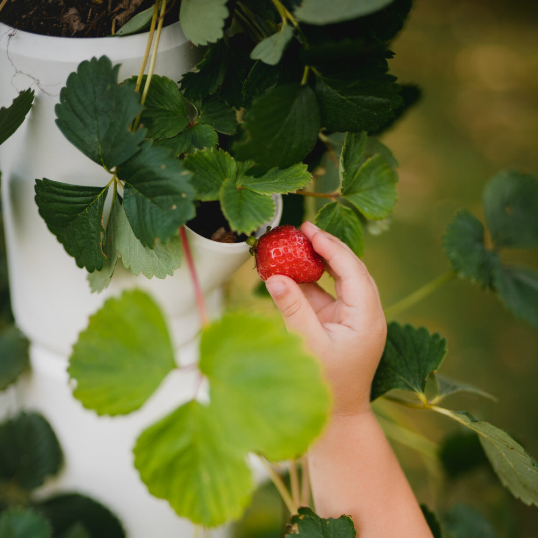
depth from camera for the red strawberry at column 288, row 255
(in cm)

29.4 centimeters.

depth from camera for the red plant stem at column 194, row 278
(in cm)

27.4 centimeters.

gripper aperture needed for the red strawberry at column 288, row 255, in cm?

2.6 centimeters.

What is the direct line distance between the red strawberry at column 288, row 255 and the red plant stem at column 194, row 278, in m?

0.044 meters.

